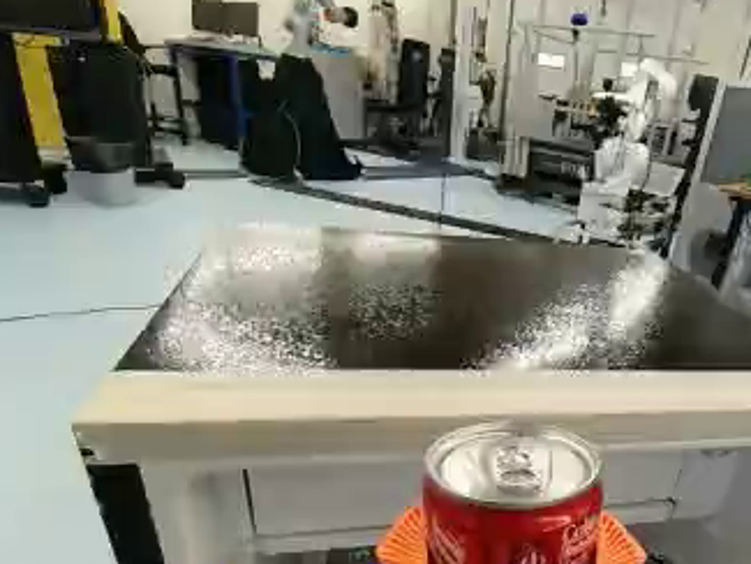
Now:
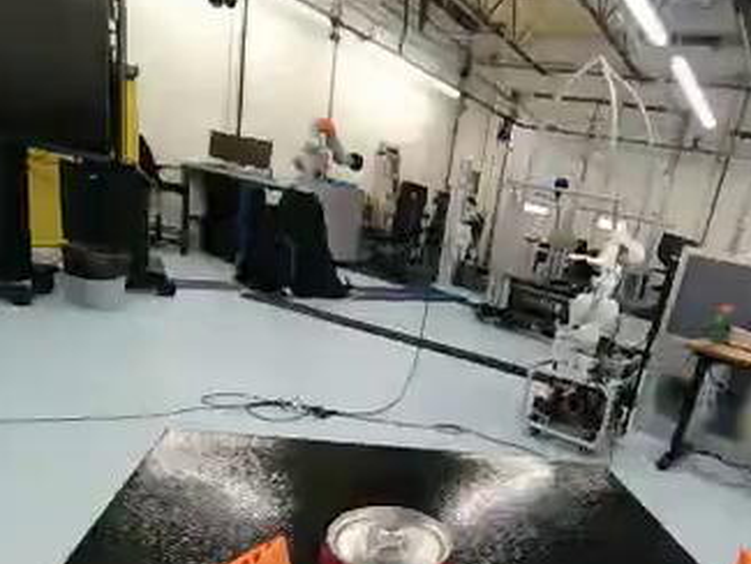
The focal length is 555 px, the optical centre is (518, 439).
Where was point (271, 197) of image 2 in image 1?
[265, 69]
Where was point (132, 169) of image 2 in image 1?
[120, 48]
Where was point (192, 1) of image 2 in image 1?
out of view
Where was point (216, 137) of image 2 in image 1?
[197, 6]
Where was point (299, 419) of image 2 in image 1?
hidden
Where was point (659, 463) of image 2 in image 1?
hidden
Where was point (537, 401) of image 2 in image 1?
hidden
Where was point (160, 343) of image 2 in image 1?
[181, 234]
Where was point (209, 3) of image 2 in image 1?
out of view
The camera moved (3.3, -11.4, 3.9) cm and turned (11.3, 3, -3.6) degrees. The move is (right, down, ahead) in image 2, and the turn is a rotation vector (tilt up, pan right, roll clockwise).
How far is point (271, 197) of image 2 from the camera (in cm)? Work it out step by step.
In image 1: (265, 69)
Lens distortion: small
Corrected for the turn = (265, 69) rotated by (-11.3, -3, 3.6) degrees = (276, 190)
Disparity in y = 190 - 197 = -7 px, too small to triangulate
Depth by eye ≈ 596.2 cm
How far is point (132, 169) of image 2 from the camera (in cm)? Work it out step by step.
In image 1: (120, 48)
Lens distortion: too large to triangulate
Depth by eye ≈ 370.6 cm
